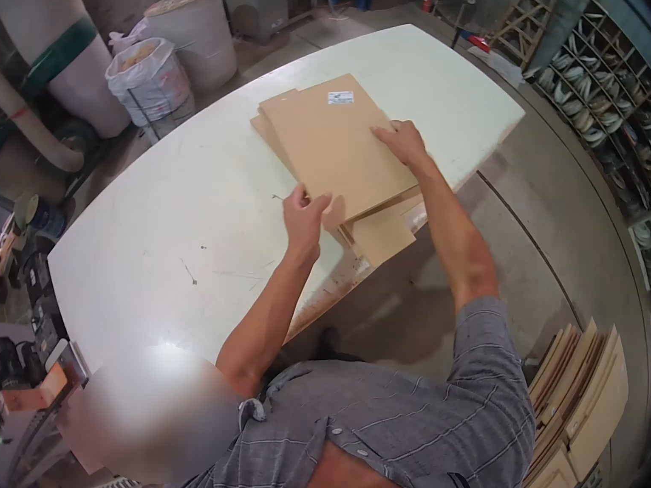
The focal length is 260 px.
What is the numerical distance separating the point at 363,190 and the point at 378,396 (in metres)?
0.379

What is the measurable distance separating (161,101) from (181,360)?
5.616 feet

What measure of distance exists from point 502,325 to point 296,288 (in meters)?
0.322

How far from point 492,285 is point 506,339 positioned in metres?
0.103

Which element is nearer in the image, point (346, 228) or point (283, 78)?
point (346, 228)

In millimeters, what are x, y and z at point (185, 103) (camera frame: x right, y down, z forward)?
(-1041, -1048, 1556)

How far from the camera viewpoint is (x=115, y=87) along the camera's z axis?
1100mm

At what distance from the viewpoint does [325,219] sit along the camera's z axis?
0.526 metres

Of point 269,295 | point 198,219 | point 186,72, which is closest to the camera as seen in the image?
point 269,295

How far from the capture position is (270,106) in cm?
60.5

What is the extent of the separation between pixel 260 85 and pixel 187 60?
4.021ft

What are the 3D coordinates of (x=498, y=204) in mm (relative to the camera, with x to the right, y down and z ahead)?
(1355, -292, 1719)

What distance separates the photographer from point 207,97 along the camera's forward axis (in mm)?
1747

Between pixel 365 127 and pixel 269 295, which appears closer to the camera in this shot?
pixel 269 295

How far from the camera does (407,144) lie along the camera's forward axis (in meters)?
0.464

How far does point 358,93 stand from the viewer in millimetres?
556

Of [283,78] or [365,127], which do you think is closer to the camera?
[365,127]

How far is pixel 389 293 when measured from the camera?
1566 millimetres

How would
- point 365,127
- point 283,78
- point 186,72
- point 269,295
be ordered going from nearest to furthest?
point 269,295, point 365,127, point 283,78, point 186,72

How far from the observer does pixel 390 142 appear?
1.569 feet

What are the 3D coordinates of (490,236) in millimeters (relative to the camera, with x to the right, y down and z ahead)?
(1228, -48, 1671)

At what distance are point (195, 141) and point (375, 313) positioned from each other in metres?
1.326

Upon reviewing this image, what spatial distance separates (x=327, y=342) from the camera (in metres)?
1.469
